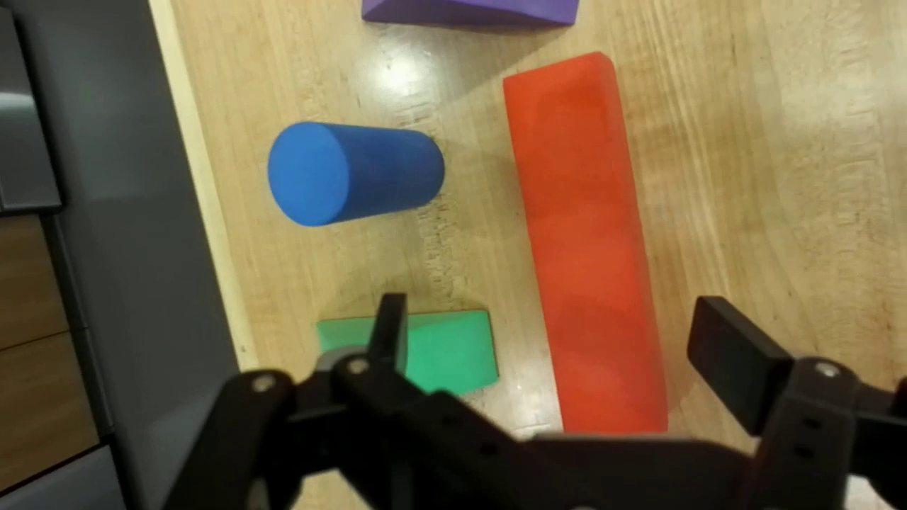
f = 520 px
Prompt: Counting pixel rows from the top of the image, which of the green block located at 451,365 or the blue cylinder located at 351,172 has the higher row index?
Response: the green block

Prompt: To keep the blue cylinder located at 351,172 from colliding with the long red block located at 565,114, which sideways direction in the image should it not be moved, right or left?
Response: right

Prompt: To place a cup beside the blue cylinder located at 351,172 on the side away from the long red block located at 565,114, should it go left or right of the blue cylinder located at 351,172 in the image?
Response: left

